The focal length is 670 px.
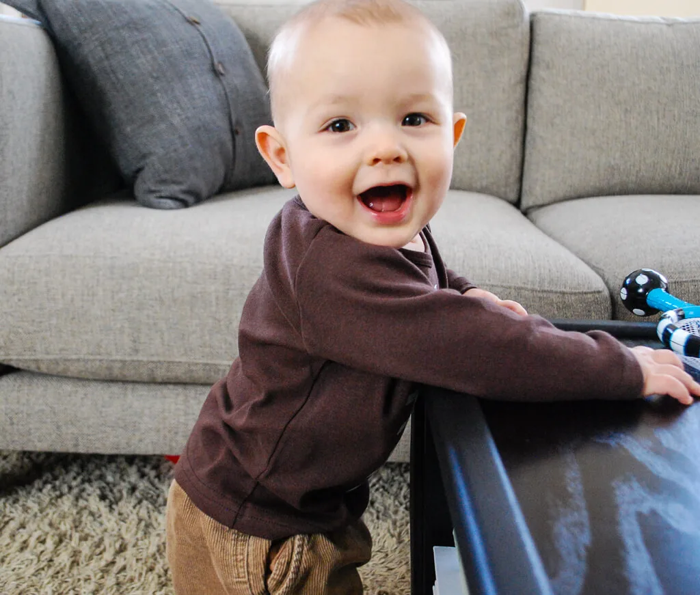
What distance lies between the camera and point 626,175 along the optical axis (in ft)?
5.59

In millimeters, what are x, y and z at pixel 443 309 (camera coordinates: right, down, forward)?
(77, 10, 556)

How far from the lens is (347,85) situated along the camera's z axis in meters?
0.58

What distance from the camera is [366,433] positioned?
630mm

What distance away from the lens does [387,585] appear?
39.6 inches

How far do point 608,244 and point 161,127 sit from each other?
90 centimetres

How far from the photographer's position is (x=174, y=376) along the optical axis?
1.11 metres

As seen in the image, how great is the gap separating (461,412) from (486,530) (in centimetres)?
15

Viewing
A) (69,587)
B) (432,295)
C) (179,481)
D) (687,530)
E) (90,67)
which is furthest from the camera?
(90,67)

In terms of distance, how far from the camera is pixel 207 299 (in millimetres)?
1057

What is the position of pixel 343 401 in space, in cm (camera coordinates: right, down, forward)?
(-1, 10, 63)

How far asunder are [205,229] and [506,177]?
34.8 inches

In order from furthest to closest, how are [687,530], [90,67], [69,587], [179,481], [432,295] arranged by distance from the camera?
1. [90,67]
2. [69,587]
3. [179,481]
4. [432,295]
5. [687,530]

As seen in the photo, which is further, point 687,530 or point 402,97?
point 402,97

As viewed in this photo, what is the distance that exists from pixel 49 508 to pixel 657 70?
170 cm

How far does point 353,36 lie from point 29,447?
946 mm

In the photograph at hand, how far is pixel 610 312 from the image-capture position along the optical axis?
1119 mm

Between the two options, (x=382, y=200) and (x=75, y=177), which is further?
(x=75, y=177)

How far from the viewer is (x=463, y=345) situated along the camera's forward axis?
55 centimetres

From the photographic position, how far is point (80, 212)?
131 centimetres

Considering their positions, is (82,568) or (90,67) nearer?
(82,568)

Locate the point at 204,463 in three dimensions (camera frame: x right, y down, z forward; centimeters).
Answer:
(-15, 18, 71)

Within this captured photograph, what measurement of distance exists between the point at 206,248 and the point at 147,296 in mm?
123
